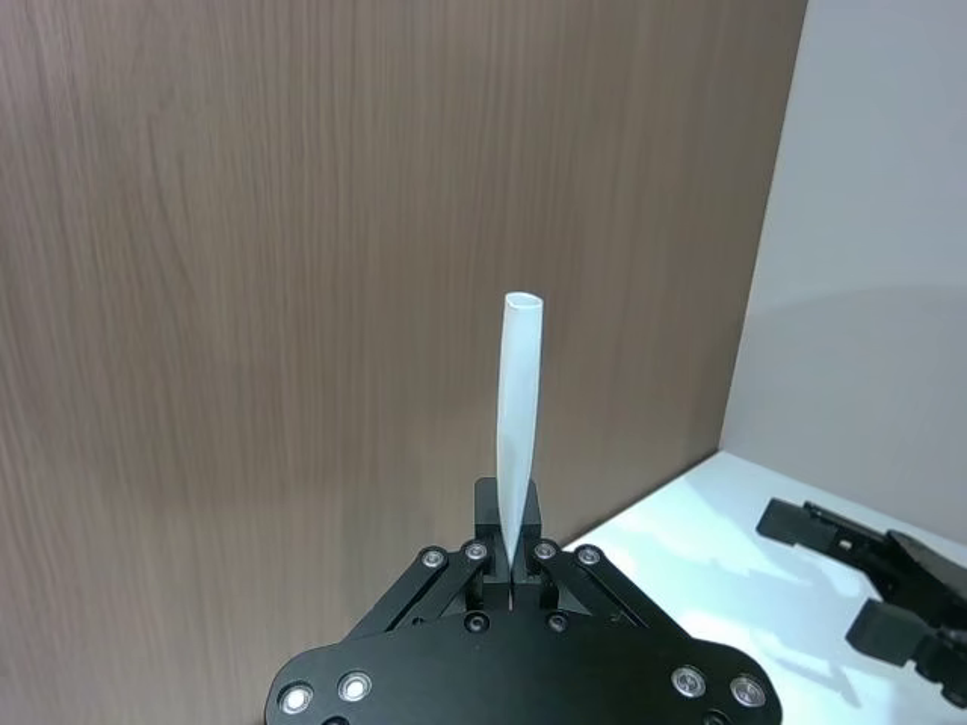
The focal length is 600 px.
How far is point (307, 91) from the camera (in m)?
0.30
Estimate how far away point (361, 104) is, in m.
0.32
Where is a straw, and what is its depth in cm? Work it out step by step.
Position in the image: (519, 410)
Opposite edges: (507, 560), (525, 294)
Apparent size = √((525 - 507)² + (560 - 294)²) = 267 px
Physical size ≈ 7.1 cm
Distance = focal length · physical size / apparent size = 600 · 7.1 / 267 = 16.0 cm
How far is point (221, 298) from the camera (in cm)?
29.9
